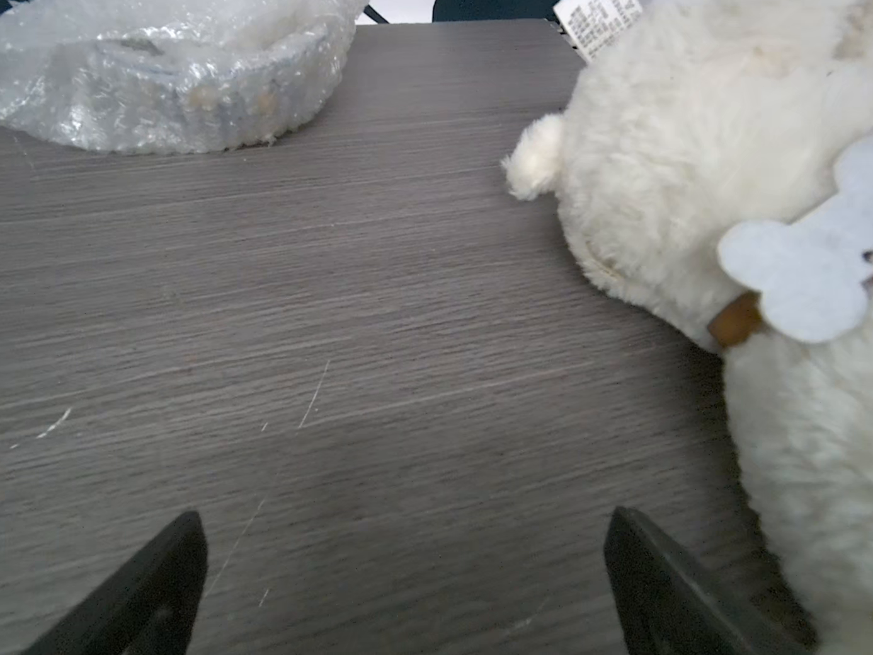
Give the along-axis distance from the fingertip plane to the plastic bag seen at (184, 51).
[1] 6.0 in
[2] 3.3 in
1

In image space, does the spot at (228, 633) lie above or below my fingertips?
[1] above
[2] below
2

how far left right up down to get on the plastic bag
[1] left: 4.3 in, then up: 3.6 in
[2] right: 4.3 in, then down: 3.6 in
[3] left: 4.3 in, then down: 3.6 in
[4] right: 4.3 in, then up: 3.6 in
1

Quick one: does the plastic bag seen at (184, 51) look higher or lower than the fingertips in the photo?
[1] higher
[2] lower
1

